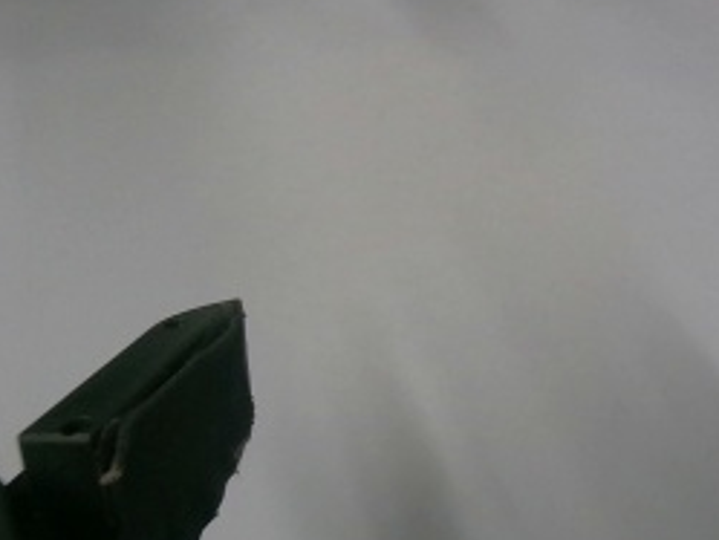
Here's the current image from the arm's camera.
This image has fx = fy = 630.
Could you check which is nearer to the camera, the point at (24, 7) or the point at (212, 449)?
Should be the point at (212, 449).
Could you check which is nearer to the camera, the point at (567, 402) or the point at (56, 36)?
Should be the point at (567, 402).
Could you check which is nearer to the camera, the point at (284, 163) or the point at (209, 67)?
Should be the point at (284, 163).
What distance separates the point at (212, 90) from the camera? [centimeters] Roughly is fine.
It's 28cm away.
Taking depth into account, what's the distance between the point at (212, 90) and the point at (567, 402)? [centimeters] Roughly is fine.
Approximately 20cm.
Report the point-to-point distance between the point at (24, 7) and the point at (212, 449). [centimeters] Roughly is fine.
34cm or so.
